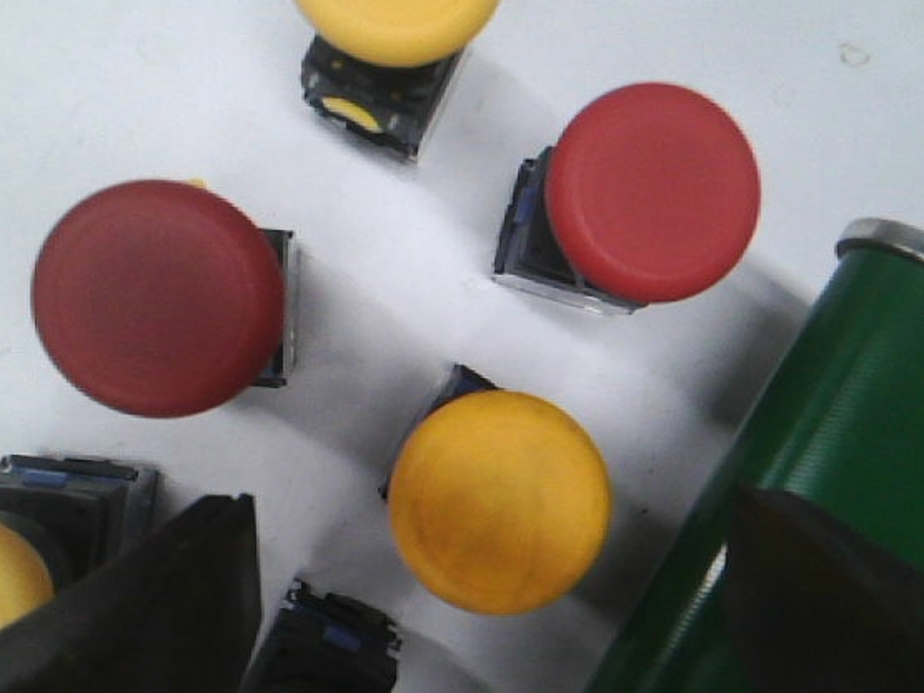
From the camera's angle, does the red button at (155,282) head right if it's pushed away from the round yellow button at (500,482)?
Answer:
No
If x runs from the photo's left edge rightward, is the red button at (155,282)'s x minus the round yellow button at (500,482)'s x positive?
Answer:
No
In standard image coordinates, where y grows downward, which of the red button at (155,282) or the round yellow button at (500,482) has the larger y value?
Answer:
The round yellow button
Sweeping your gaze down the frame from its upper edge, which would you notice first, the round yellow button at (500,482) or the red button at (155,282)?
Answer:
The red button
